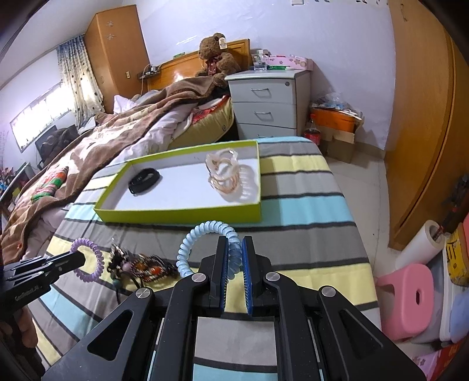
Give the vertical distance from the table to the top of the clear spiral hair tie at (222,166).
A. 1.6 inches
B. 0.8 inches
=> A
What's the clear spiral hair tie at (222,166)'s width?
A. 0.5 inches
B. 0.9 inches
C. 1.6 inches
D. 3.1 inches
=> C
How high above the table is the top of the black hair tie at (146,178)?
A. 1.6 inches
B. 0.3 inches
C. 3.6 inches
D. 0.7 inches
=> D
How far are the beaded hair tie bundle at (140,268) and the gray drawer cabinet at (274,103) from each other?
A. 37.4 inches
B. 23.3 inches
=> A
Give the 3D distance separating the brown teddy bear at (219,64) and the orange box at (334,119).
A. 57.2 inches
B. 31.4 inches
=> B
